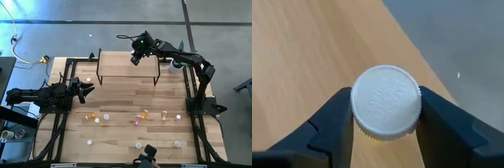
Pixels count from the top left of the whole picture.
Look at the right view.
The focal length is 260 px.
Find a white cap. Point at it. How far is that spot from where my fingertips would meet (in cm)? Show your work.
Where the fingertips would meet: at (386, 97), depth: about 10.9 cm
White cap: at (385, 102), depth: about 9.2 cm
Ahead = object depth - fingertip depth = 9.2 - 10.9 = -1.7 cm
Right of the fingertips: about -0.2 cm
Down from the fingertips: about -0.1 cm
Distance = sqrt(ahead^2 + right^2 + down^2) = sqrt((-1.7)^2 + (-0.2)^2 + (-0.1)^2) = 1.7 cm
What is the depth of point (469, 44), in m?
1.368
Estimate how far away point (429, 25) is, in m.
1.402
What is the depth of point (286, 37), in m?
0.195
